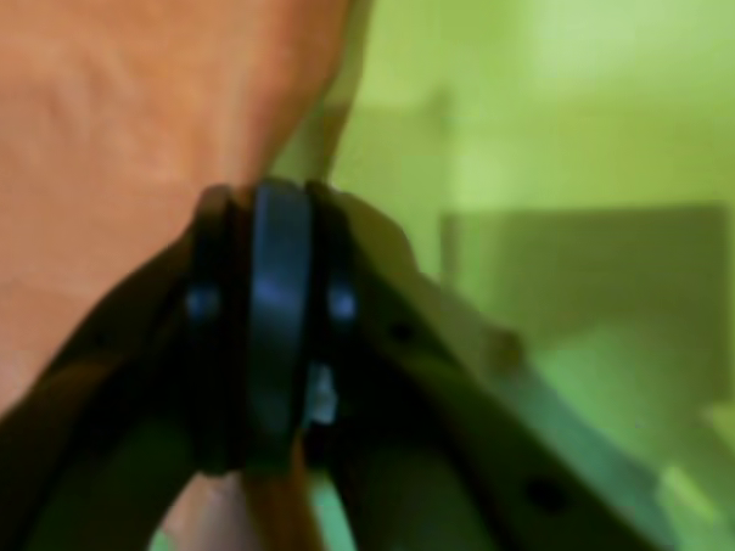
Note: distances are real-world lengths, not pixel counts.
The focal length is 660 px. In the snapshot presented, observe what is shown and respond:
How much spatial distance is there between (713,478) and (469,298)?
0.05 metres

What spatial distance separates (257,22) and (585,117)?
62 mm

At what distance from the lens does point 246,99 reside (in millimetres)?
125

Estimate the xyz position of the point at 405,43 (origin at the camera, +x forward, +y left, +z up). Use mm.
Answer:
(125, -7, 43)

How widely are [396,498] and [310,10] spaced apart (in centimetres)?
8.7

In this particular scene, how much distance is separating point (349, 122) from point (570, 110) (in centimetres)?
3.9

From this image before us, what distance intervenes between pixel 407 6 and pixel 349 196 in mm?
37

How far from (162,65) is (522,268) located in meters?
0.08

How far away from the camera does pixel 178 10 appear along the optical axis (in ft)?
0.42

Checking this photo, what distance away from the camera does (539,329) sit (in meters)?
0.13

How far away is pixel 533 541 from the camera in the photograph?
60mm

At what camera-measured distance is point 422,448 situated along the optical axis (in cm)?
7.4

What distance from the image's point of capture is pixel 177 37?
5.04 inches

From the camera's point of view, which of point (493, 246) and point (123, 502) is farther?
point (493, 246)

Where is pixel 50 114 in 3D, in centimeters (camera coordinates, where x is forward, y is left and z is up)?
(13.0, 6.7, 3.4)

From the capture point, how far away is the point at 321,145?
130 millimetres

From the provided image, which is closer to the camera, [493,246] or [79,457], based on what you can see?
[79,457]

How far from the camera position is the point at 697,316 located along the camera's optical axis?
0.13 m

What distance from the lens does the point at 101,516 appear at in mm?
71

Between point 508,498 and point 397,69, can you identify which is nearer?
point 508,498

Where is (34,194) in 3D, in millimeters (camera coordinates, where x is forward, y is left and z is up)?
(133, 72, 18)
